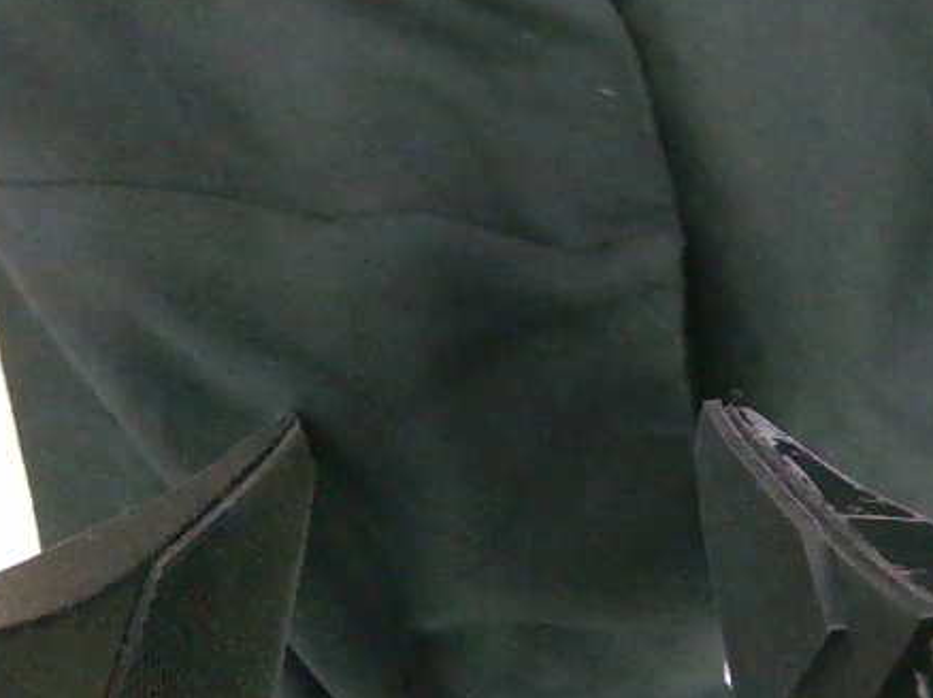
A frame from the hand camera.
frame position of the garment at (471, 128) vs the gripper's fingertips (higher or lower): higher
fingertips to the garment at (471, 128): 54 millimeters
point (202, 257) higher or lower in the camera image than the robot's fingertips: higher
